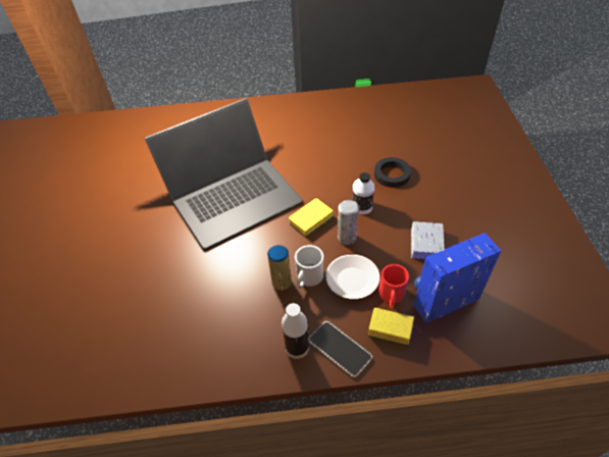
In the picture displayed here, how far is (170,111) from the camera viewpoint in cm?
181.8

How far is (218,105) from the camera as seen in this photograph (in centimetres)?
183.2

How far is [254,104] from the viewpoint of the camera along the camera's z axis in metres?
1.828

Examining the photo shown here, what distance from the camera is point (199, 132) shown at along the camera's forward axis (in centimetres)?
148.3

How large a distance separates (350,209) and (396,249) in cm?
19.0

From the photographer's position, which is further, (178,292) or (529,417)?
(178,292)

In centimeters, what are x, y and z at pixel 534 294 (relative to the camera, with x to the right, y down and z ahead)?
(59.2, 17.0, 125.7)

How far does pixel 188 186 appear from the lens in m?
1.512

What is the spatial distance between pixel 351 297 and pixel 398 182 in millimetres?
445

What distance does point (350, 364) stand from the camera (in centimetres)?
114.1

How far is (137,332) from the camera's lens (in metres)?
1.228

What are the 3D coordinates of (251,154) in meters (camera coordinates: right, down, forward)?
(-0.170, -0.236, 1.579)

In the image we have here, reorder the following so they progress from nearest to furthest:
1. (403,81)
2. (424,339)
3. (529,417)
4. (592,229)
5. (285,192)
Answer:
1. (529,417)
2. (424,339)
3. (285,192)
4. (592,229)
5. (403,81)

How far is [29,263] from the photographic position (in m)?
1.383

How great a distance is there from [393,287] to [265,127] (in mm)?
817

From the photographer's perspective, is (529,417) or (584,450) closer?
(529,417)

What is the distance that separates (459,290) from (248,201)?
67.4 centimetres
